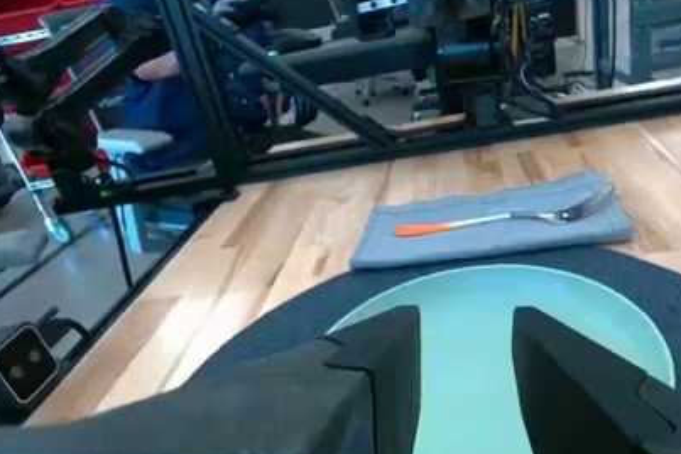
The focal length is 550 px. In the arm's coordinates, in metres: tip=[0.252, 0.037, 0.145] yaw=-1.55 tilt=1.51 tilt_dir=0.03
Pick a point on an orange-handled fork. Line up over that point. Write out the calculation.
Orange-handled fork: pixel (499, 220)
Where the gripper would land: below the picture
Gap right in the picture: about 0.038 m
Gap up in the picture: about 0.376 m
Picture right, in the arm's axes = (cos(yaw), sin(yaw)) = (cos(-1.55), sin(-1.55)) = (0.021, -1.000)
Picture up, in the arm's axes = (-sin(yaw), cos(yaw)) = (1.000, 0.021)
Move = gap right * picture right + gap up * picture up = 0.038 * (0.021, -1.000) + 0.376 * (1.000, 0.021) = (0.377, -0.030) m
Target = tip + move = (0.252, 0.037) + (0.377, -0.030) = (0.629, 0.007) m
Distance to move = sqrt(0.377^2 + (-0.030)^2) = 0.378 m
Lined up before moving (within 0.02 m)? 0.378 >= 0.02, so no
